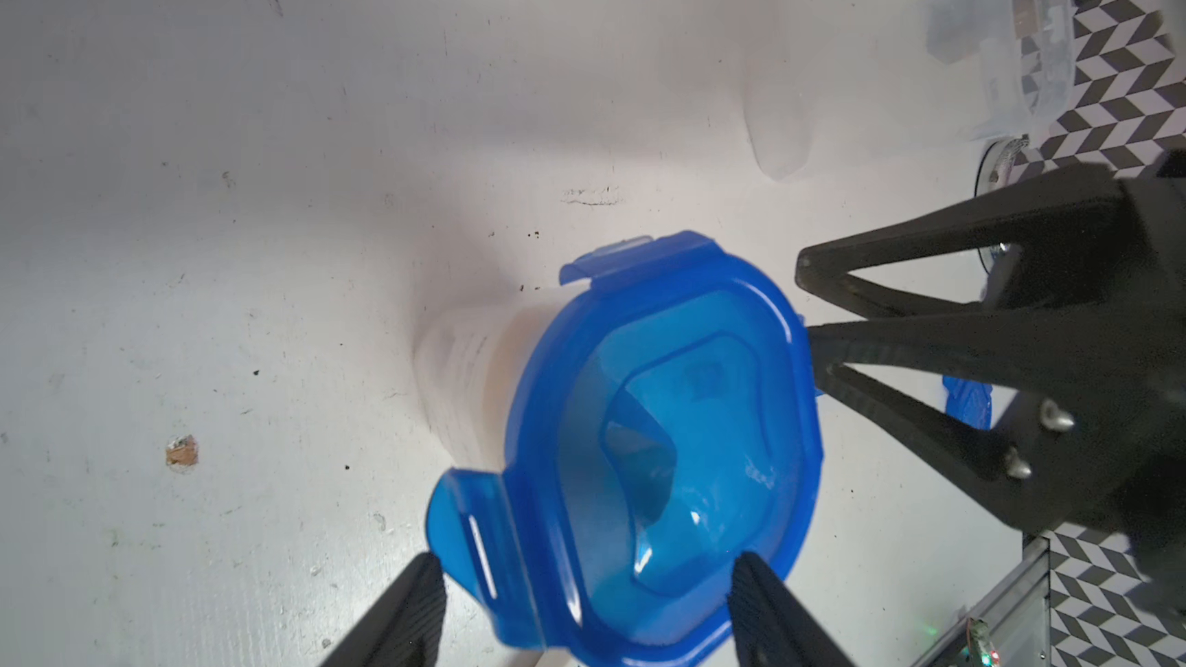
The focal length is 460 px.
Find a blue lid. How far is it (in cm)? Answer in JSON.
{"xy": [675, 464], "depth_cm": 10.5}
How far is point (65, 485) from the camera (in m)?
0.156
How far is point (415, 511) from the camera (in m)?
0.213
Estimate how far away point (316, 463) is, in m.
0.193
